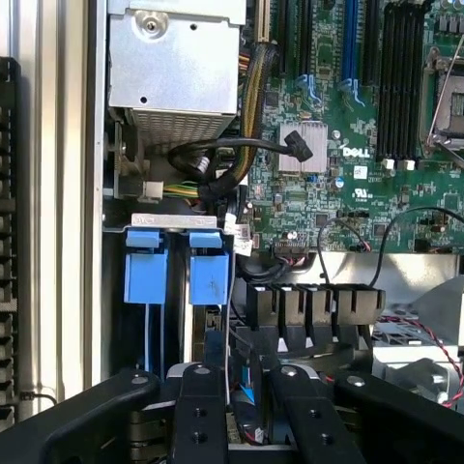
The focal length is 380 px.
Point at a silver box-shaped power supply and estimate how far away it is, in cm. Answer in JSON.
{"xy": [172, 47], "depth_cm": 18.2}
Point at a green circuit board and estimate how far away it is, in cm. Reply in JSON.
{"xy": [292, 203], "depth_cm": 34.9}
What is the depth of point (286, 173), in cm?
34.1
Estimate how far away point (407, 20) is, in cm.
34.4
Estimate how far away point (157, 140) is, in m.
0.266
